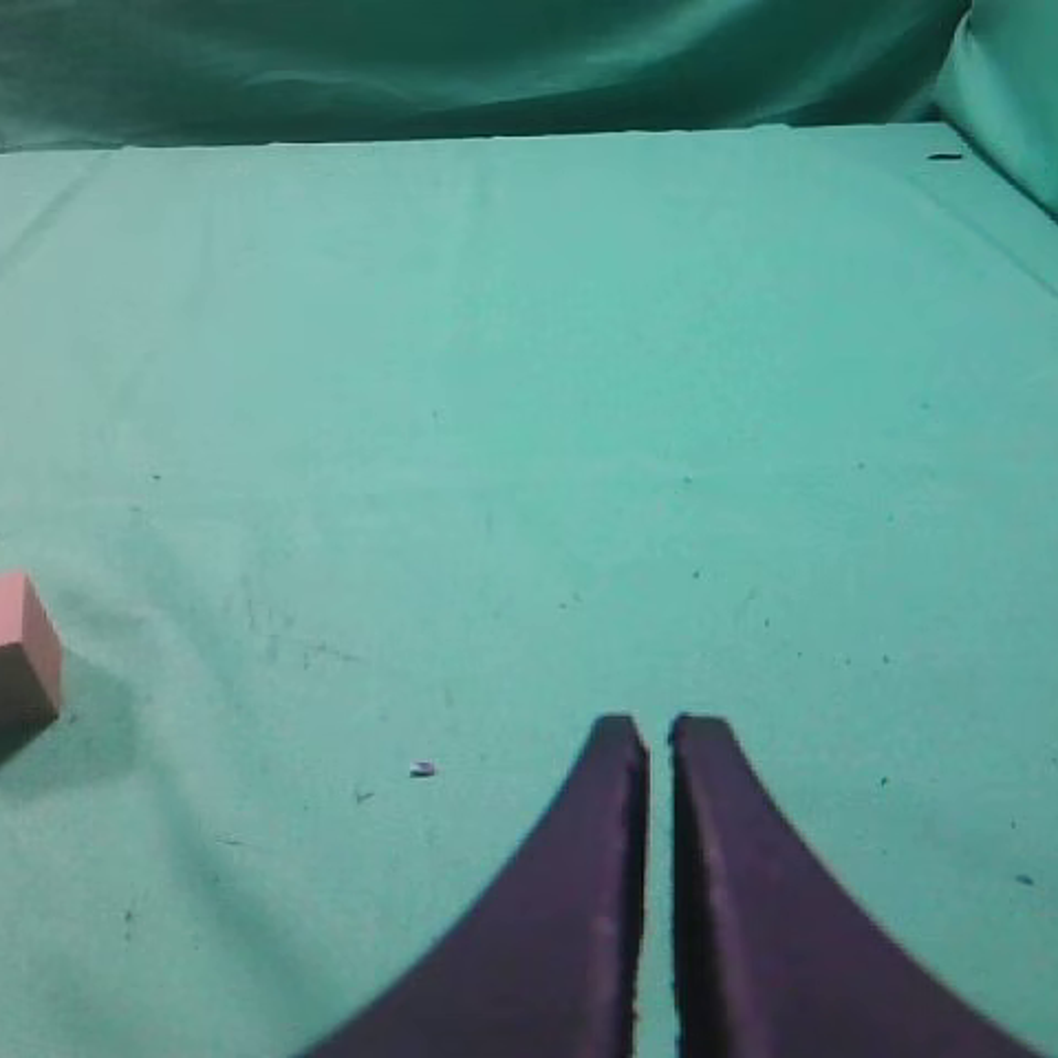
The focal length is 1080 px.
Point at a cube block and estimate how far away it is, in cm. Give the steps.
Location: (1, 653)
Edge pixels: (7, 574), (7, 754)
Apparent size = 754 - 574 = 180 px
Physical size ≈ 4.9 cm
Depth = focal length × physical size / apparent size = 1080 × 4.9 / 180 = 29.4 cm
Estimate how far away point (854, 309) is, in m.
0.477
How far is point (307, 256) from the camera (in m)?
0.536
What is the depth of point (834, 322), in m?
0.468
